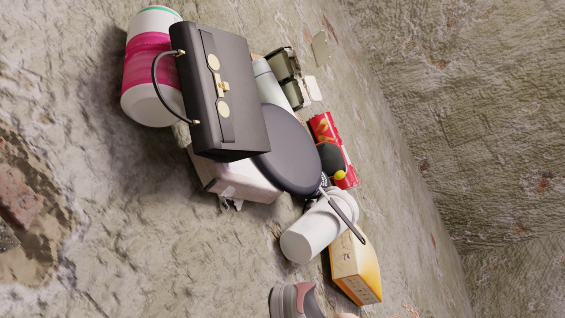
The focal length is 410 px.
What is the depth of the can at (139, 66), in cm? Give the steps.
Endpoints: (150, 5), (153, 127)
Actual size ≈ 17.3 cm
Apparent size = √((153 - 150)² + (127 - 5)²) = 122 px
Distance = focal length · actual size / apparent size = 410 · 17.3 / 122 = 58.1 cm
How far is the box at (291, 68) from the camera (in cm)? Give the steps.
Endpoints: (276, 78), (330, 54)
Actual size ≈ 13.4 cm
Apparent size = √((330 - 276)² + (78 - 54)²) = 59 px
Distance = focal length · actual size / apparent size = 410 · 13.4 / 59 = 93.1 cm
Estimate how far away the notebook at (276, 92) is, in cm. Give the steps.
Endpoints: (250, 54), (301, 123)
Actual size ≈ 21.7 cm
Apparent size = √((301 - 250)² + (123 - 54)²) = 86 px
Distance = focal length · actual size / apparent size = 410 · 21.7 / 86 = 103.5 cm
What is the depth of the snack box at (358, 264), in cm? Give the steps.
Endpoints: (356, 223), (368, 304)
Actual size ≈ 19.8 cm
Apparent size = √((368 - 356)² + (304 - 223)²) = 82 px
Distance = focal length · actual size / apparent size = 410 · 19.8 / 82 = 99.0 cm
